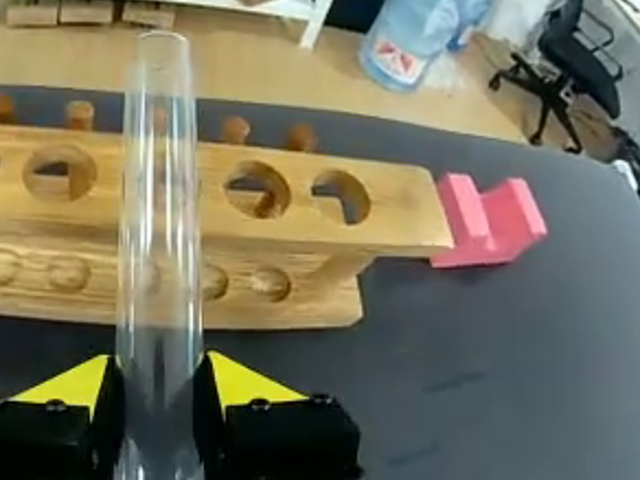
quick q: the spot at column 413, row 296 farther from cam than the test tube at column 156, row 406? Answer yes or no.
yes
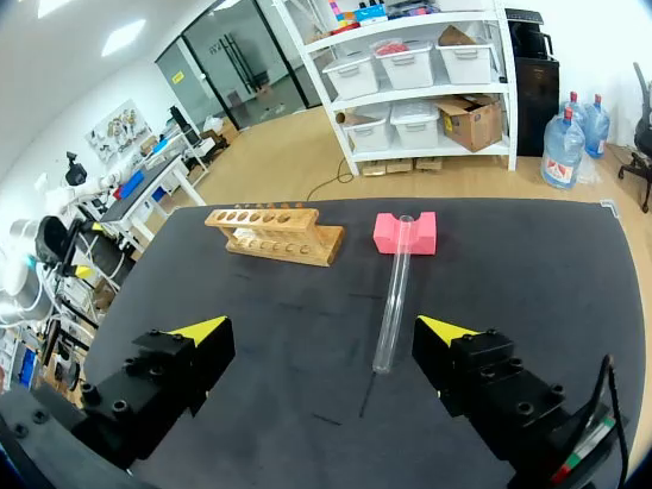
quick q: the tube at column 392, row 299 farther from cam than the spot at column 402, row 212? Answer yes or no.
no
